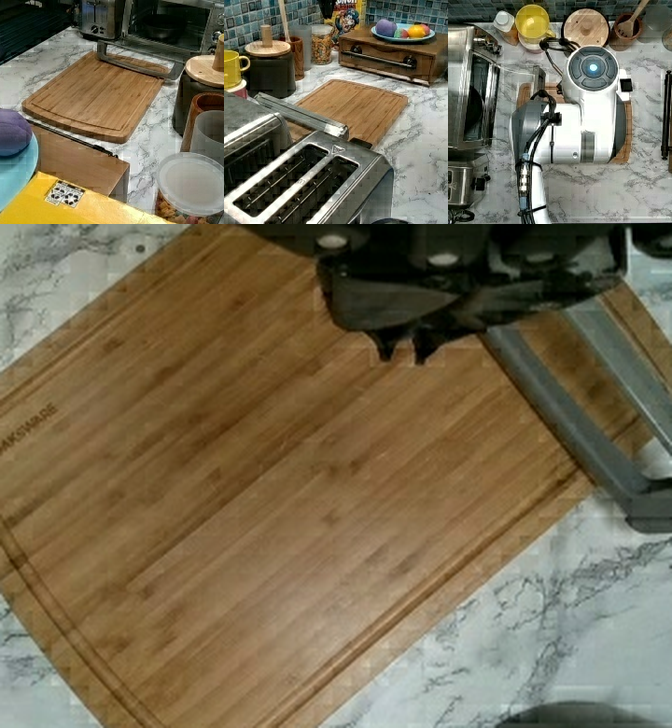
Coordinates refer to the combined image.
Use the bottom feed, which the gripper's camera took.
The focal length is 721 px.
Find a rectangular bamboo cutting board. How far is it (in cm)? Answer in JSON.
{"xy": [263, 503], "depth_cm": 44.4}
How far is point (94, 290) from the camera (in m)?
0.465
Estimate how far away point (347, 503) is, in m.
0.442
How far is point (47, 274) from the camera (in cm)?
46.7
